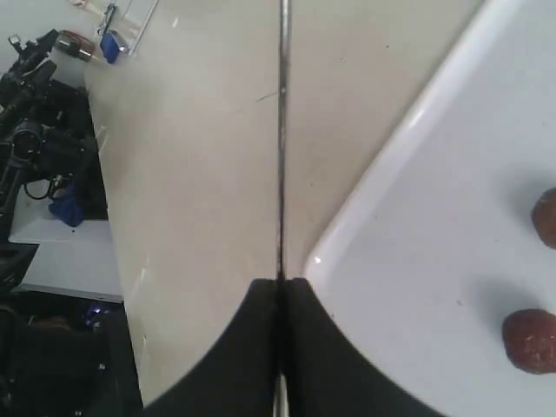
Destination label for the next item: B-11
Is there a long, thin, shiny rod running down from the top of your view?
Yes, a long, thin, shiny rod runs down from the top edge.
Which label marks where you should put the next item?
B-11
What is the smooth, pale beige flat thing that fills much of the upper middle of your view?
A tabletop or similar flat surface
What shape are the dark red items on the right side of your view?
They are roundish, like small balls.
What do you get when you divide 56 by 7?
Dividing 56 by 7 gives 8.
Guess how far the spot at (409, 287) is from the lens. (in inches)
10.0
